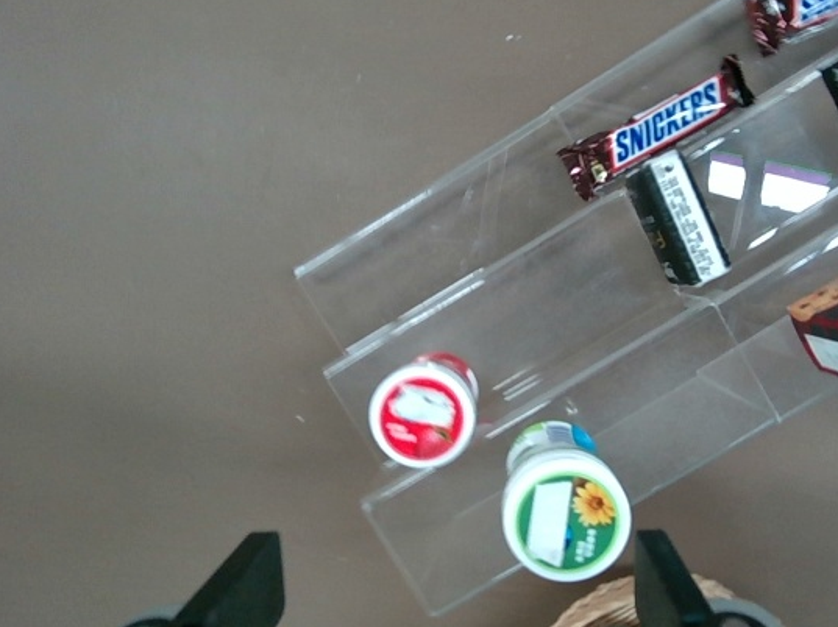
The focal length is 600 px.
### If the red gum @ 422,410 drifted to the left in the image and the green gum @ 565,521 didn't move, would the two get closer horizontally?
No.

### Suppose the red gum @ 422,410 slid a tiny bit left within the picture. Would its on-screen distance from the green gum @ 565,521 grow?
Yes.

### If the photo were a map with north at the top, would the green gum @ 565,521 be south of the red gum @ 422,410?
Yes.

